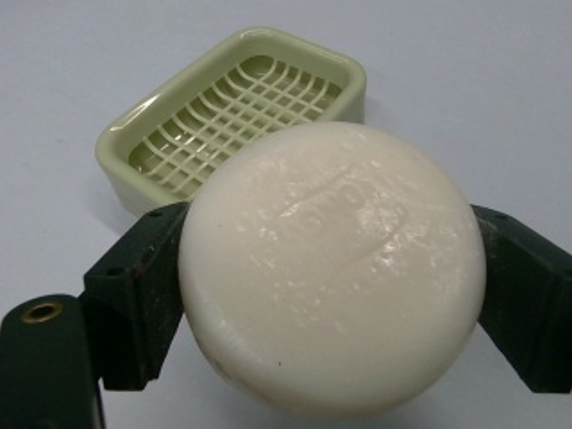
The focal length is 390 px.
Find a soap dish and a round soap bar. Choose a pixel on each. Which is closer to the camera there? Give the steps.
Soap dish: at (269, 83), depth ≈ 22.2 cm
Round soap bar: at (331, 263), depth ≈ 7.3 cm
Depths: 7.3 < 22.2
Closer to the camera: round soap bar
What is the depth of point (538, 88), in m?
0.225
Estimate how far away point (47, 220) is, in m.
0.193
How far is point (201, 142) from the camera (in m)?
0.195
